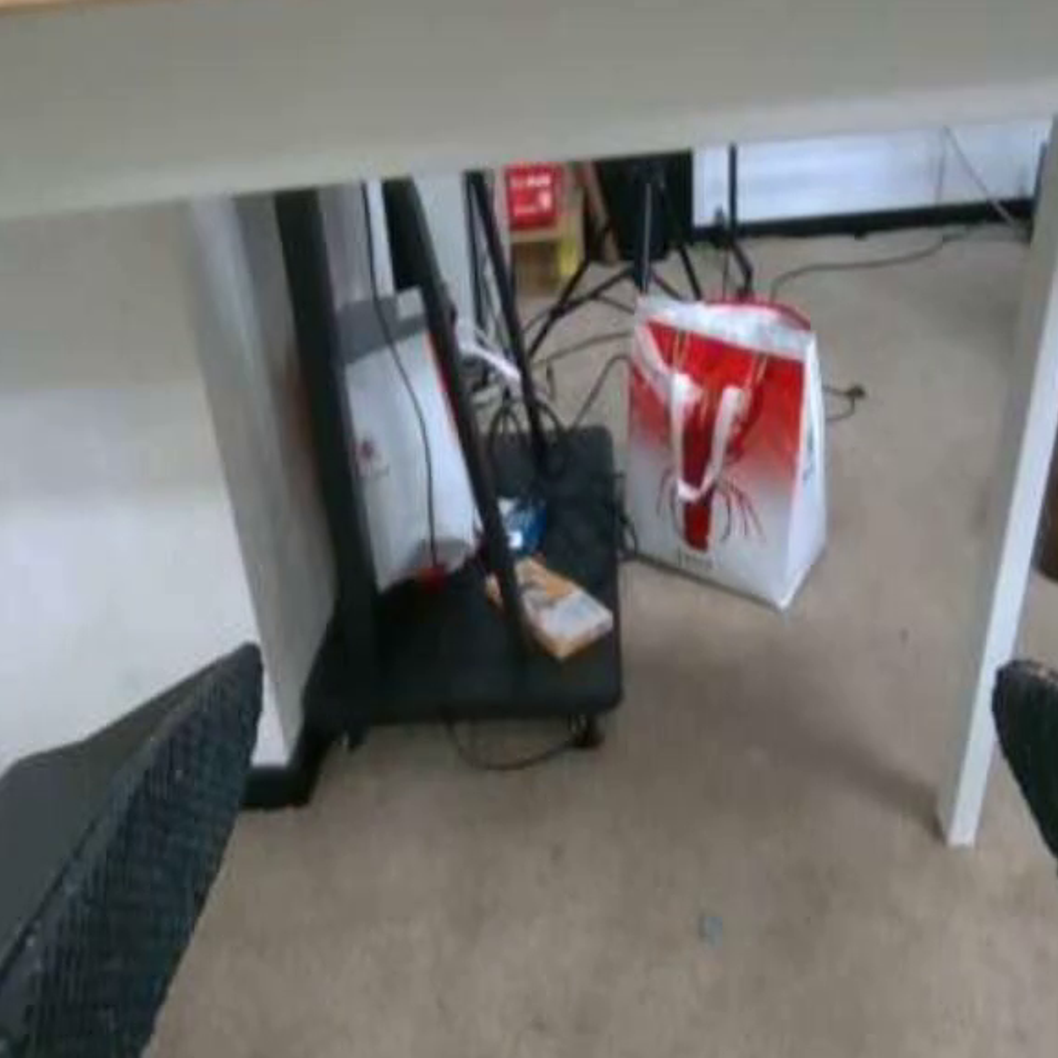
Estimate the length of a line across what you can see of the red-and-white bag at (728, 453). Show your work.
Physical span: about 29.9 cm
Opposite edges: (627, 449), (823, 457)
Span in pixels = sqrt((823 - 627)^2 + (457 - 449)^2) = 196 px
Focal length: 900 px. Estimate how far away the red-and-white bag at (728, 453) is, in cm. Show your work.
Depth = focal length * physical span / span in pixels = 900 * 29.9 / 196 = 137.3 cm
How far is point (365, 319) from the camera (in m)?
1.097
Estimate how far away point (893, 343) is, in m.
1.876
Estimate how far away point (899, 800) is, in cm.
103.9
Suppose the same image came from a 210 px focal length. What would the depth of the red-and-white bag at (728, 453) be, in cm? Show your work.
Depth = focal length * physical span / span in pixels = 210 * 29.9 / 196 = 32.0 cm
